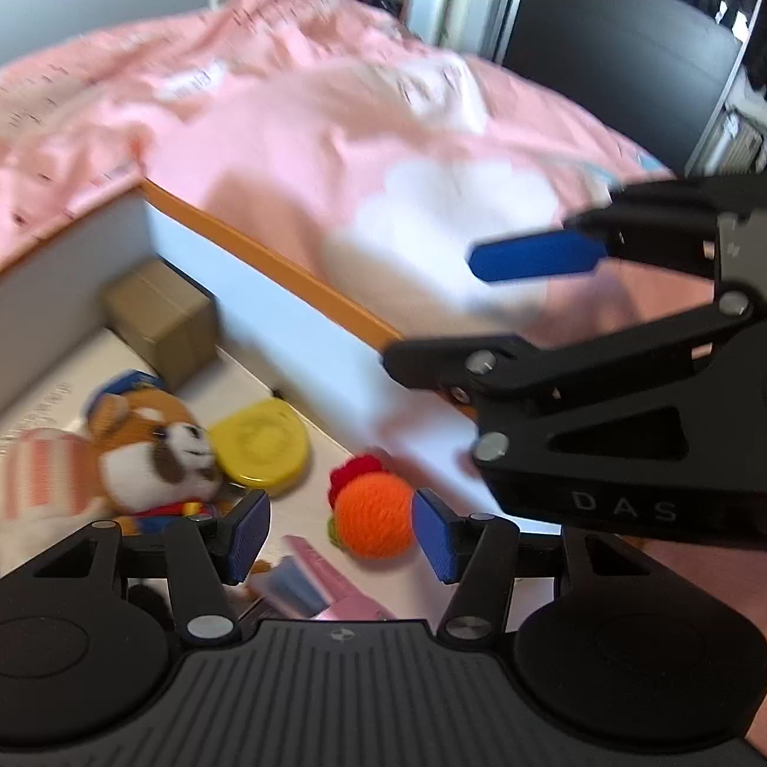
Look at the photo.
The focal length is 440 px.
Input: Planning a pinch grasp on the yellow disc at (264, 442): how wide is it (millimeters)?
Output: roughly 50 mm
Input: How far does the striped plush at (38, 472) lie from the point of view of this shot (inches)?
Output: roughly 6.6 in
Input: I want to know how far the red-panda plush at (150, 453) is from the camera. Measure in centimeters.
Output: roughly 18.3 cm
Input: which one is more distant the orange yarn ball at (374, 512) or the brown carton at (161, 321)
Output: the brown carton
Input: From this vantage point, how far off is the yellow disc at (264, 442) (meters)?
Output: roughly 0.229 m
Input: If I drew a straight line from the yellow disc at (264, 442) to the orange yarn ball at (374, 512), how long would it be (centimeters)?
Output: roughly 7.2 cm
